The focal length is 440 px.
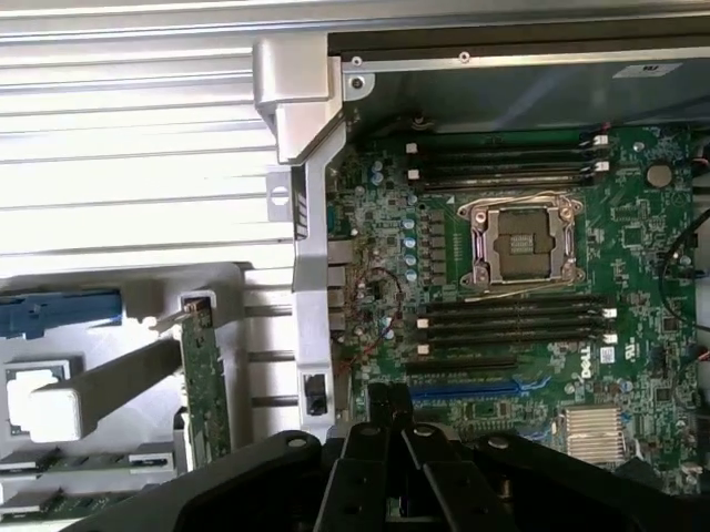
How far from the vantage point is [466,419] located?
0.36 m

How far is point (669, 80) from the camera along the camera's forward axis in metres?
0.26

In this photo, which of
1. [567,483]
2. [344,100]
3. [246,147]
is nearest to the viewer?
[567,483]

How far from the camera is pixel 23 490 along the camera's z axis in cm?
37.0

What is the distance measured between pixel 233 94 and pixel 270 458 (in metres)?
0.34

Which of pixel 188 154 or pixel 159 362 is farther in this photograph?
pixel 188 154

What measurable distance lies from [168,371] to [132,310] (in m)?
0.06

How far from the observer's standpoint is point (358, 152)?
0.35 m

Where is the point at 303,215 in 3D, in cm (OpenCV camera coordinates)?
(-2.6, -2.8, 22.0)

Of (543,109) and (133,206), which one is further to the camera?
(133,206)

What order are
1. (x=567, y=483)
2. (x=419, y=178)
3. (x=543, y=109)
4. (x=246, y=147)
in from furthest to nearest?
(x=246, y=147) → (x=419, y=178) → (x=543, y=109) → (x=567, y=483)

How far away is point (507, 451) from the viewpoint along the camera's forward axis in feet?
0.32

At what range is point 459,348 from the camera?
0.36 meters

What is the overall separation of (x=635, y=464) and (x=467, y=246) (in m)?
0.20

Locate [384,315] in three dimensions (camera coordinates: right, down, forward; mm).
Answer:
(25, 36, 356)

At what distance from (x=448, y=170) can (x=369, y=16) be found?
144 mm

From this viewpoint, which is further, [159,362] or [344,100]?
[159,362]

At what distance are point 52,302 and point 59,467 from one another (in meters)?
0.18

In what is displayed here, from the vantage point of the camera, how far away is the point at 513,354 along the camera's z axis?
0.36 metres

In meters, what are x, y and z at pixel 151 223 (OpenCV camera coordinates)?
(-0.175, -0.041, 0.374)

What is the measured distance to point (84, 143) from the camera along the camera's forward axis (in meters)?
0.37

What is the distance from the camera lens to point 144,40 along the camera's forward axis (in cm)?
36.8

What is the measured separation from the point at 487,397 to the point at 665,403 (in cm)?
14.8
